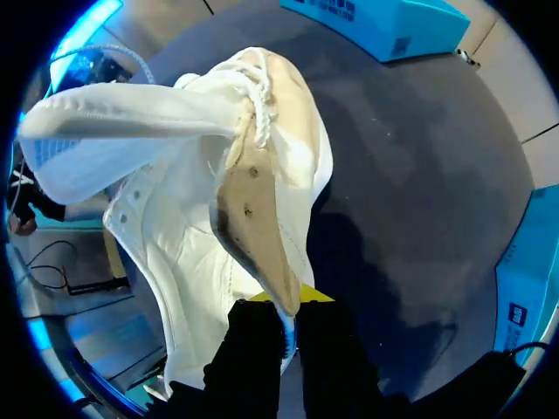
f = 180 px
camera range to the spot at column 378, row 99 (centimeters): 20.3
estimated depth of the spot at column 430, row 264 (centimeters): 18.5
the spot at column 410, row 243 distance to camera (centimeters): 19.2
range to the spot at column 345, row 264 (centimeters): 20.4
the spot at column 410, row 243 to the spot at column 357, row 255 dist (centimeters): 7.2
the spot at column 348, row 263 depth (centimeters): 20.3
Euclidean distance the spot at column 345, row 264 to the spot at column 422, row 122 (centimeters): 23.1
